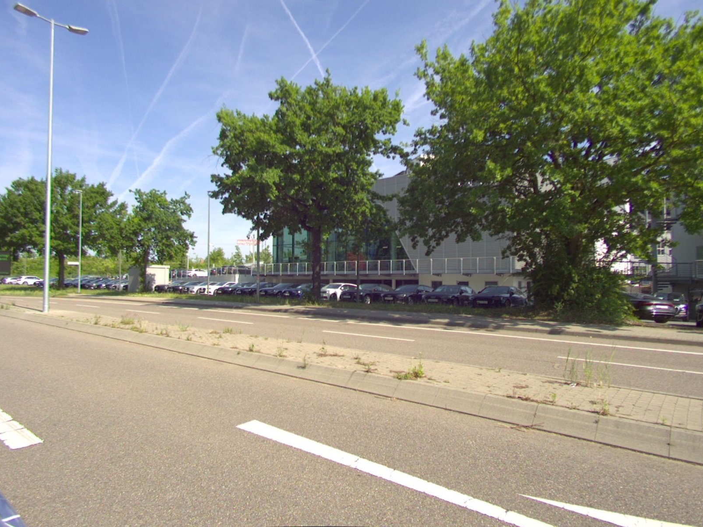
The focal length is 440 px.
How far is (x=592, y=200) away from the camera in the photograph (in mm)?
18718

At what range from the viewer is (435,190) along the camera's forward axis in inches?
638

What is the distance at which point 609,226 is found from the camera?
16.9 meters

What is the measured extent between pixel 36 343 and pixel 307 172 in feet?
44.8

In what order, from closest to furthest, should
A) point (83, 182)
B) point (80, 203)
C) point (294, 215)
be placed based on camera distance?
point (294, 215)
point (80, 203)
point (83, 182)

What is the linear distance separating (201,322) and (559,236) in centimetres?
1304

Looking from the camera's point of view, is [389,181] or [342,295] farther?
[389,181]

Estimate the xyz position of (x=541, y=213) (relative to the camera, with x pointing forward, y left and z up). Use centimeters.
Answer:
(1645, -689, 179)

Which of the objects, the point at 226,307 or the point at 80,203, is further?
the point at 80,203

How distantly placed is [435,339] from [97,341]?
778cm

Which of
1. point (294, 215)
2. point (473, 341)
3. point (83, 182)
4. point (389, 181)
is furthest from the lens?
point (83, 182)

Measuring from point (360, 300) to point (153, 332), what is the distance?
56.0ft

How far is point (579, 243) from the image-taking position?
17227mm

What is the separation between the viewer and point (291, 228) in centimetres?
2380

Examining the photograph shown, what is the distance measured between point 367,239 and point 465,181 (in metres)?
5.75

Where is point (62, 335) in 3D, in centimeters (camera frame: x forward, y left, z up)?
(1032, 709, -172)

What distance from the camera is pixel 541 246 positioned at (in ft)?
68.0

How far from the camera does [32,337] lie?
10.0 meters

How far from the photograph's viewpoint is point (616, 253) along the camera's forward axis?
18.2 m

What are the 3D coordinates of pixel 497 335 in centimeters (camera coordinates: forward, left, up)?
(1257, -405, -196)

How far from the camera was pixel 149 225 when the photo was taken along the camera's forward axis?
3441cm

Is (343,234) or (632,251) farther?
(343,234)

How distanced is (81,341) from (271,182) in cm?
1067
